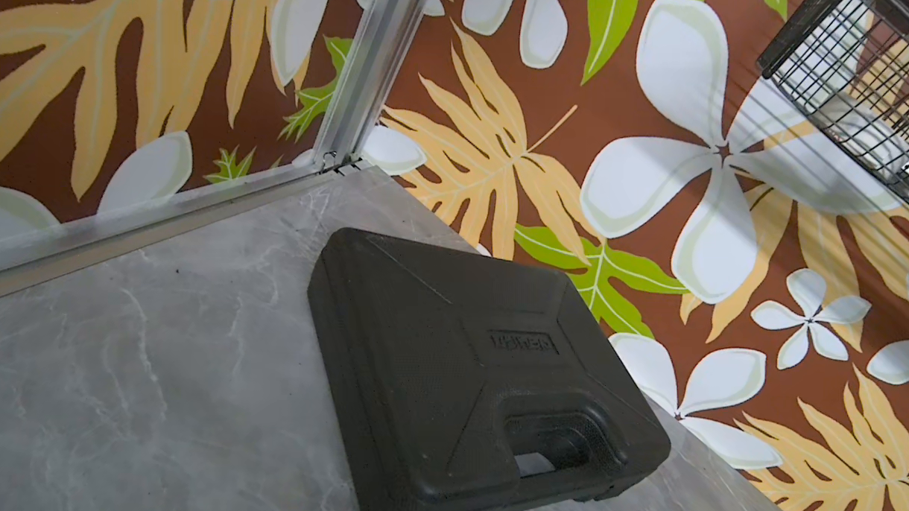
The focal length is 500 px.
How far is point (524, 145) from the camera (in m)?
0.510
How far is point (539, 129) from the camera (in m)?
0.499
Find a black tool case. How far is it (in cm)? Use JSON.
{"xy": [491, 406], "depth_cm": 28.9}
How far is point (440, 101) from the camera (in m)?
0.520
